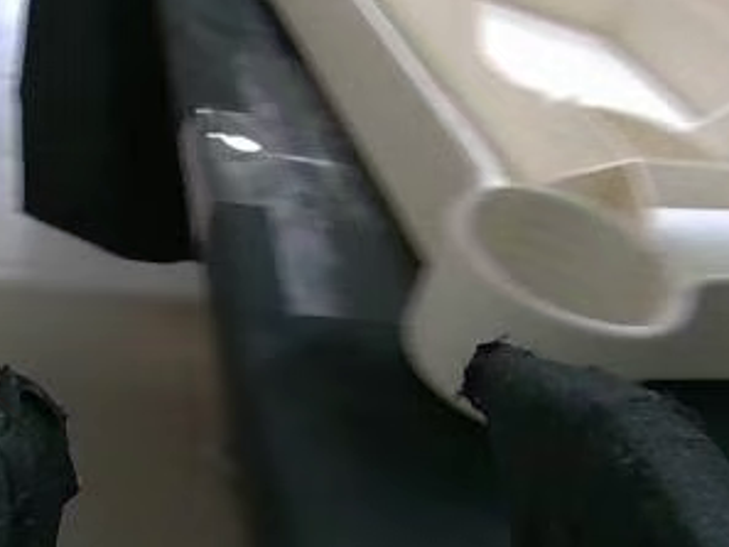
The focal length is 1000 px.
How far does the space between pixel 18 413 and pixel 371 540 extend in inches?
4.98

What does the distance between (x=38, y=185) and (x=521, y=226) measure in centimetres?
86.3

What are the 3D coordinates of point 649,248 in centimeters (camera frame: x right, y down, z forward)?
(6.5, -0.5, 24.3)

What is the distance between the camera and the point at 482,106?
302mm

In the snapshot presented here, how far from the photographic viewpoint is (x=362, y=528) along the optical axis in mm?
205

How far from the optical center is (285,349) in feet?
0.801

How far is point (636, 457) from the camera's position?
8.0 cm

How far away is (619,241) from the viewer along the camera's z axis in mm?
246

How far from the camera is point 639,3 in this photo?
46.2 cm

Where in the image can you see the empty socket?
(555,256)

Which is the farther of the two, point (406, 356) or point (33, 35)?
point (33, 35)

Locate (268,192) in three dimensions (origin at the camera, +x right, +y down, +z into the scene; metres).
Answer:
(-0.029, -0.024, 0.300)

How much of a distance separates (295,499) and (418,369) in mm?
58

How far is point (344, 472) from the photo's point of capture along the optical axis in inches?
8.51

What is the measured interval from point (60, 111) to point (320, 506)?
2.664 ft

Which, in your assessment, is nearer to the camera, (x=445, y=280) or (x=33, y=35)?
(x=445, y=280)

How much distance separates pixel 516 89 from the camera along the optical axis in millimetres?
321

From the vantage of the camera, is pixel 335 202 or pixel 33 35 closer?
pixel 335 202
